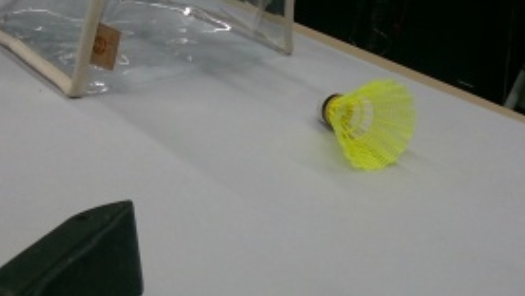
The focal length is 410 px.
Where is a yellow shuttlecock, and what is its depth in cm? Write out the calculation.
Pixel: (368, 114)
Opposite edges: (360, 88), (386, 163)
Span in the image = √((386 - 360)² + (163 - 88)²) = 79 px
Actual span ≈ 5.9 cm
Distance from the camera = focal length × actual span / span in the image = 410 × 5.9 / 79 = 30.6 cm
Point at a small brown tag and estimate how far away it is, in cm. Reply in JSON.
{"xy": [107, 40], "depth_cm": 31.2}
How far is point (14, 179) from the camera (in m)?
0.233
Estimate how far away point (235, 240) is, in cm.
22.3
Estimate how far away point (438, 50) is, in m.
1.827
